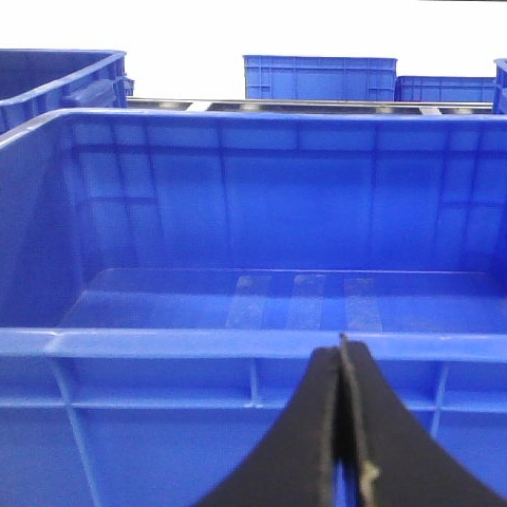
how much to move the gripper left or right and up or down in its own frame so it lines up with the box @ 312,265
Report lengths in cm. Shift 2.5 cm to the left and 13.5 cm down.
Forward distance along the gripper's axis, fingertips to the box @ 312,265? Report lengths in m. Still 0.381 m.
